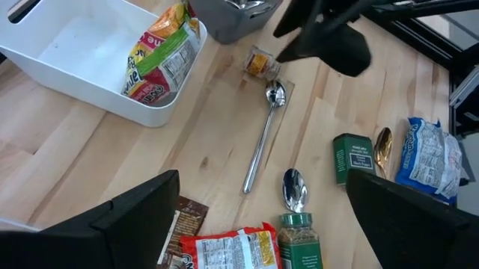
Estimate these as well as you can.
For the tool tip to get to the snack bag at 162,55, move it 91 millimetres to the left, 49 millimetres up and 160 millimetres forward.
The gap between the jaw tips and the steel spoon at 263,134 is about 266 millimetres.
